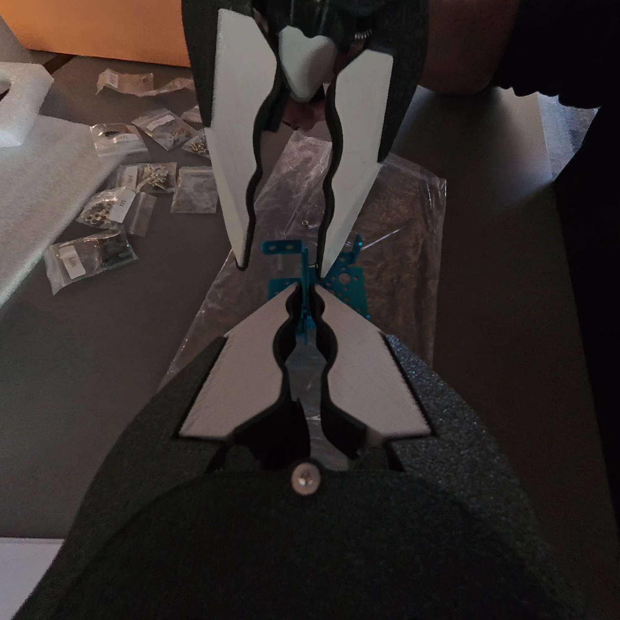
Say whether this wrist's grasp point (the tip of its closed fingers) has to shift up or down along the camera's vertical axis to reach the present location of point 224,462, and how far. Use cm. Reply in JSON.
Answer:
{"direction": "down", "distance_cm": 5.0}

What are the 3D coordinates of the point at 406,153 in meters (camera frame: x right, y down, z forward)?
(0.106, -0.173, 0.287)

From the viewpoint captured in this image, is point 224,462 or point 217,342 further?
point 217,342

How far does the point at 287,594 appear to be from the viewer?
3.8 centimetres

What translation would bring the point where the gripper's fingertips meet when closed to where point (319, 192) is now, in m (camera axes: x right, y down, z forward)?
(0.010, -0.100, 0.101)

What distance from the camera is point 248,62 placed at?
0.350ft

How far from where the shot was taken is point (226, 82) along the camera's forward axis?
0.355 ft

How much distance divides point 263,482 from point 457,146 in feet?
1.241

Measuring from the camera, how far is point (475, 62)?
0.267 metres

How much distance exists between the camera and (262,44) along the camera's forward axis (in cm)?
10.5

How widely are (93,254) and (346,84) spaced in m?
0.213

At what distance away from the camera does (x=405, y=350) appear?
89 millimetres

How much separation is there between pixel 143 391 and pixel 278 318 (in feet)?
0.415

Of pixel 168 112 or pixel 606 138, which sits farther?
pixel 168 112

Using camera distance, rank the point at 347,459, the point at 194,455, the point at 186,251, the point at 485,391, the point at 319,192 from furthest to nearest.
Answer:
1. the point at 319,192
2. the point at 186,251
3. the point at 485,391
4. the point at 347,459
5. the point at 194,455

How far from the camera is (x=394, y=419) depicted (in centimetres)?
6.7

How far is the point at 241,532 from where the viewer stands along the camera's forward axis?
0.044m

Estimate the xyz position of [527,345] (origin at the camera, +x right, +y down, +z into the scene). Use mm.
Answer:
(170, 27, 203)

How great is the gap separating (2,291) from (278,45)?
0.240m

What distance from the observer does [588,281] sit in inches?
8.45

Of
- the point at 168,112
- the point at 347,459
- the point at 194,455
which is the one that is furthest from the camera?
the point at 168,112

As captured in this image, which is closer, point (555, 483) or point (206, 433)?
point (206, 433)

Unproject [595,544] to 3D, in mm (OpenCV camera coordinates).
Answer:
(168, 138, 153)

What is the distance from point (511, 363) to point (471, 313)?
0.046 m

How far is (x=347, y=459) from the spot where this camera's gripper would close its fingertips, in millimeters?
110

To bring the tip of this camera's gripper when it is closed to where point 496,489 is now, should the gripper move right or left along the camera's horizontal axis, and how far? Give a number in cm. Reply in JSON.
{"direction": "right", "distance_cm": 3.8}

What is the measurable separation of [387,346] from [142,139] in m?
0.308
